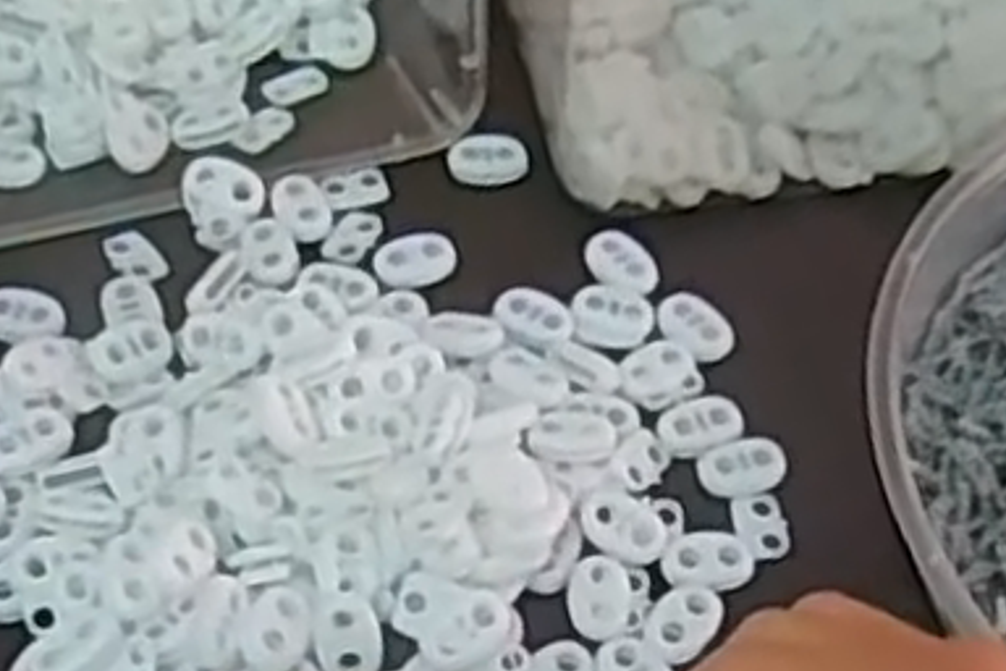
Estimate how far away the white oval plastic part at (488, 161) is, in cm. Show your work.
Opposite edges: (446, 160), (529, 160)
Actual size: about 2.4 cm
Size in the image = 529 - 446 = 83 px
Focal length: about 1670 px
Distance from the camera = focal length * actual size / size in the image = 1670 * 2.4 / 83 = 48.3 cm
